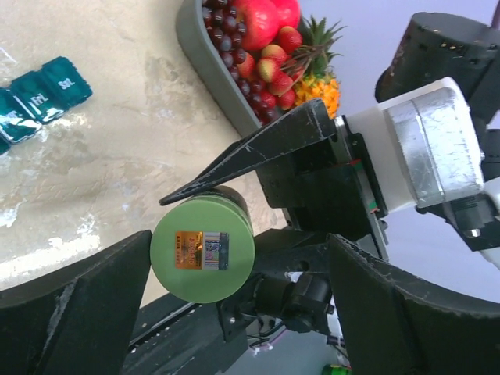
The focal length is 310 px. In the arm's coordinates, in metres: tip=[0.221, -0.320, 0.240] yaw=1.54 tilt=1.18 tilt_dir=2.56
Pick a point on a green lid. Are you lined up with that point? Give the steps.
Green lid: at (203, 251)
Where the gripper would land if lowered straight down: (238, 240)
Gap right in the picture ~ -0.014 m
Gap up in the picture ~ -0.005 m
Picture right, in the arm's axes = (cos(yaw), sin(yaw)) = (cos(1.54), sin(1.54)) = (0.031, 1.000)
Picture up, in the arm's axes = (-sin(yaw), cos(yaw)) = (-1.000, 0.031)
Move = gap right * picture right + gap up * picture up = -0.014 * (0.031, 1.000) + (-0.005) * (-1.000, 0.031) = (0.005, -0.014) m
New position = tip + move = (0.221, -0.320) + (0.005, -0.014) = (0.226, -0.334) m
Distance to move = sqrt(0.005**2 + (-0.014)**2) = 0.015 m
Lined up (within 0.02 m)? 0.015 < 0.02, so yes
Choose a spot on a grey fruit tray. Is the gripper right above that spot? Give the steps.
Grey fruit tray: at (199, 55)
Where the gripper would land if lowered straight down: (238, 240)
Gap right in the picture ~ 0.141 m (measured parallel to the ground, though from here the point appears left of the landing spot)
Gap up in the picture ~ 0.209 m
Picture right, in the arm's axes = (cos(yaw), sin(yaw)) = (cos(1.54), sin(1.54)) = (0.031, 1.000)
Picture up, in the arm's axes = (-sin(yaw), cos(yaw)) = (-1.000, 0.031)
Move = gap right * picture right + gap up * picture up = 0.141 * (0.031, 1.000) + 0.209 * (-1.000, 0.031) = (-0.205, 0.147) m
New position = tip + move = (0.221, -0.320) + (-0.205, 0.147) = (0.016, -0.173) m
Distance to move = sqrt((-0.205)**2 + 0.147**2) = 0.252 m
Lined up (within 0.02 m)? 0.252 >= 0.02, so no
